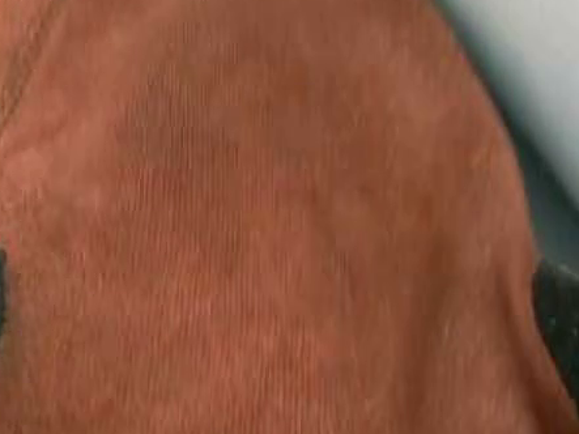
The distance between the lens and the towel at (237,294) is 12.9 cm.
Pixel (335,320) sits 13.1 cm from the camera.
The range from the camera to pixel (447,246) is 14.4 cm.
From where the picture was taken, pixel (135,258) is about 12.9 cm away.
Along the camera's viewing axis, pixel (235,228) is 13.8 cm out.
In this image, the depth of pixel (519,357) is roughly 12.9 cm.
